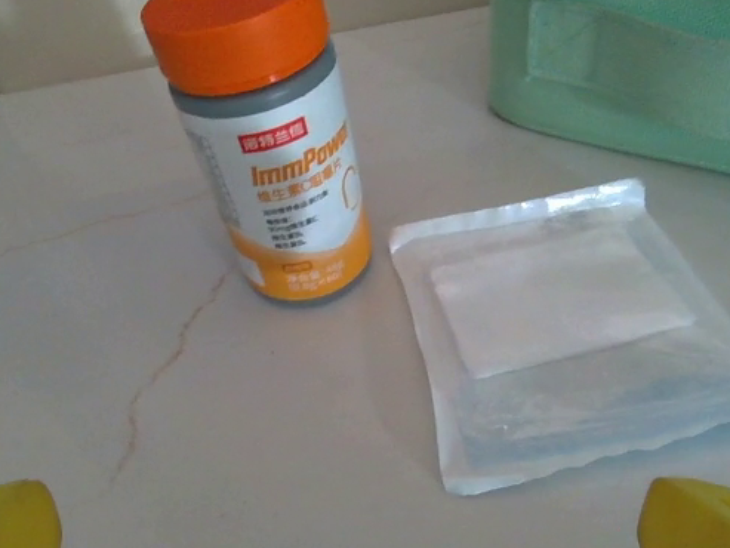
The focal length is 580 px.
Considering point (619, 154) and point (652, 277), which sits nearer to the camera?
point (652, 277)

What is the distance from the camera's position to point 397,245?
0.231 m

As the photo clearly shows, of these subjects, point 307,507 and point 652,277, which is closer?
point 307,507

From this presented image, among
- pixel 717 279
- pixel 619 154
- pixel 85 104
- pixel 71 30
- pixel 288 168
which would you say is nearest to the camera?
pixel 288 168

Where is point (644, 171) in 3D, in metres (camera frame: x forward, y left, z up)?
(0.247, -0.115, 0.042)

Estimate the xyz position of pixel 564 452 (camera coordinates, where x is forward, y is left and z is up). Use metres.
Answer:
(0.163, -0.056, -0.050)

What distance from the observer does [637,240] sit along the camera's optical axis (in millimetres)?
216

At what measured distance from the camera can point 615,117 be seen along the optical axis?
0.242m

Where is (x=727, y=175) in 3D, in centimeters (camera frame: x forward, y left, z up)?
(23.7, -14.4, 3.9)

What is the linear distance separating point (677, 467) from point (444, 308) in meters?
0.084

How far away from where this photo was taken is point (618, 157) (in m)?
0.255

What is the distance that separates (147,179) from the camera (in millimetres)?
301

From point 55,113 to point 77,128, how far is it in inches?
1.43

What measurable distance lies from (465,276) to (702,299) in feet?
0.253

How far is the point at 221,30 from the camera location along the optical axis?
146mm

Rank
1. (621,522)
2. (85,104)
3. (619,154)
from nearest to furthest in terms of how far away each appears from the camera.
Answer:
(621,522), (619,154), (85,104)

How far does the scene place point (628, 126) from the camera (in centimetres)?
24.1

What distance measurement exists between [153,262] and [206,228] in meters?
0.028

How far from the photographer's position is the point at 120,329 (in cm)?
22.7

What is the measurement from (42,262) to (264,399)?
14.5 centimetres

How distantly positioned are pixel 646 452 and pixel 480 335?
0.194 feet

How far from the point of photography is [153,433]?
0.624 feet

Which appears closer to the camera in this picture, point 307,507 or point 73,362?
point 307,507
